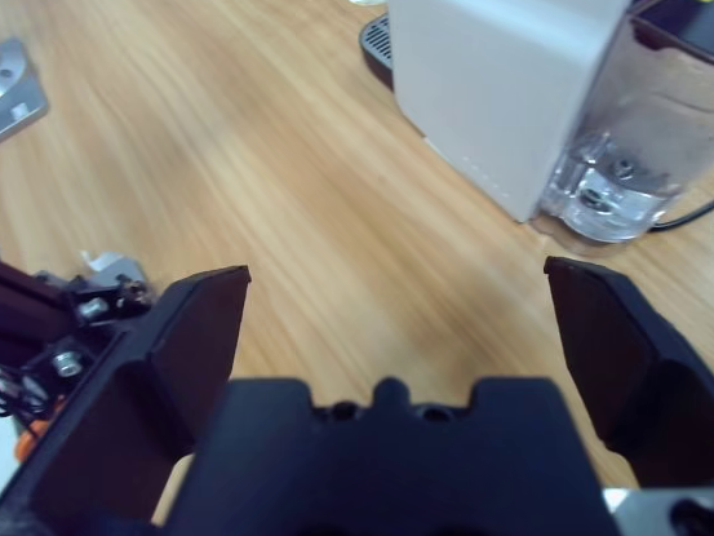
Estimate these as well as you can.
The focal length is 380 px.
Need to know the nearer one: the spot at x=350, y=388 or the spot at x=633, y=155.
The spot at x=633, y=155
Is the camera closer to the spot at x=663, y=278 than to the spot at x=212, y=30? Write 1 for yes and 0 for no.
1
The spot at x=617, y=470 and the spot at x=453, y=336: which one is nearer to the camera?
The spot at x=617, y=470
